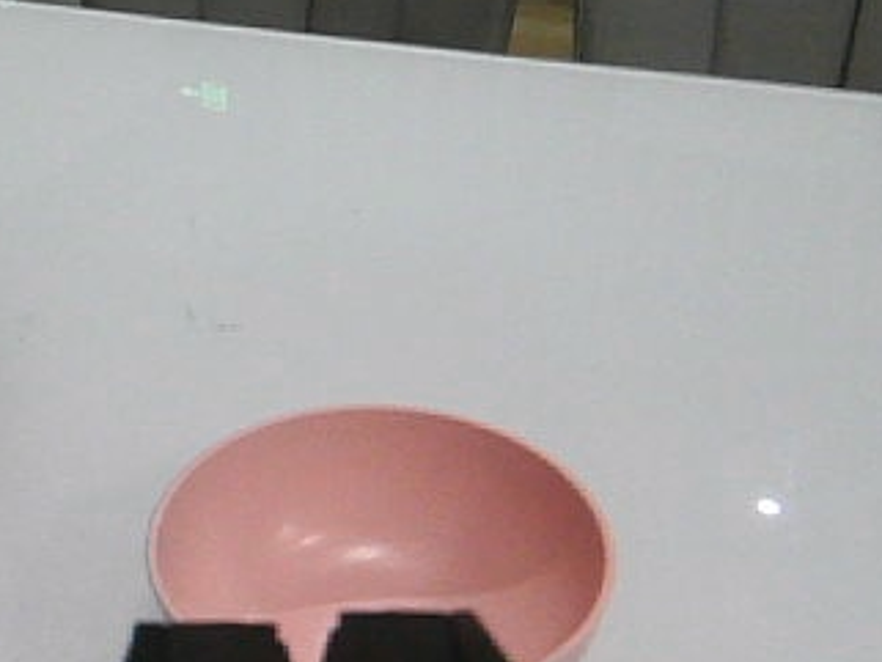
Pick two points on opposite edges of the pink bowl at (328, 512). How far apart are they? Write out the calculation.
Real span ≈ 13.1 cm
Edges: (149, 550), (608, 550)
Span in pixels = 608 − 149 = 459 px
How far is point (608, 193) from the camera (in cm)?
72.2
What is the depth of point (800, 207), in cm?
70.7
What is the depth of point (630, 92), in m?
0.852
